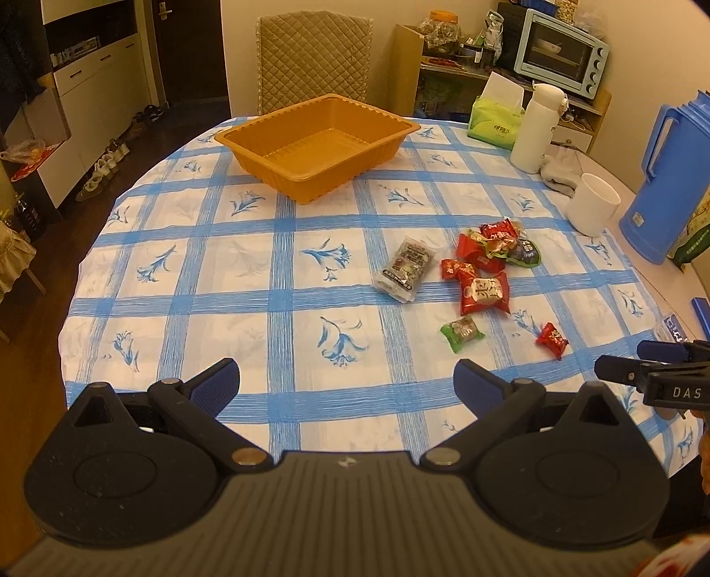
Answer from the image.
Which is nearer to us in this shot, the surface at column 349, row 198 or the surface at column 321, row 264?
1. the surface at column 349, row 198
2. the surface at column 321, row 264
2
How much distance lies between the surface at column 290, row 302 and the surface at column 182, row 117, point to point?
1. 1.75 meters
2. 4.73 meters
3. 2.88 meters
3
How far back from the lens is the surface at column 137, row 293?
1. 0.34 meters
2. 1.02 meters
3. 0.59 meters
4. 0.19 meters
1
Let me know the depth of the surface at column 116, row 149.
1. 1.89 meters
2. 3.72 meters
1
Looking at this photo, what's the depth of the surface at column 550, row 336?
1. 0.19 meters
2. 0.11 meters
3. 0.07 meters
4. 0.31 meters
4
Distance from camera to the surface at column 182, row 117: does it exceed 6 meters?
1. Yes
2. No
2
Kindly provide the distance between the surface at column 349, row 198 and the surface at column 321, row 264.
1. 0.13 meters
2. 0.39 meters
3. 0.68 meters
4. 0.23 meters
1
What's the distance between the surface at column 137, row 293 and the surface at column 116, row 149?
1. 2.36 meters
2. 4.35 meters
1
